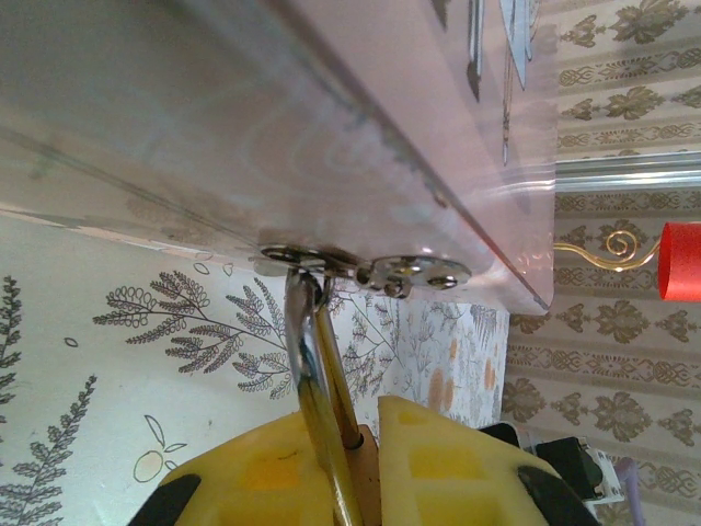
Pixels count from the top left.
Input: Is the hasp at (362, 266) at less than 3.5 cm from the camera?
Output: no
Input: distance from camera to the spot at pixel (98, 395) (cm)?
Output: approximately 9.8 cm
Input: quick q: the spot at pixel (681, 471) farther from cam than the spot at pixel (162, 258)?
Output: yes
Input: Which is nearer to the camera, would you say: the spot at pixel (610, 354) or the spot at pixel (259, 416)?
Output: the spot at pixel (259, 416)
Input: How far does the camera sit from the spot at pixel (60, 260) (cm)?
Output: approximately 9.0 cm
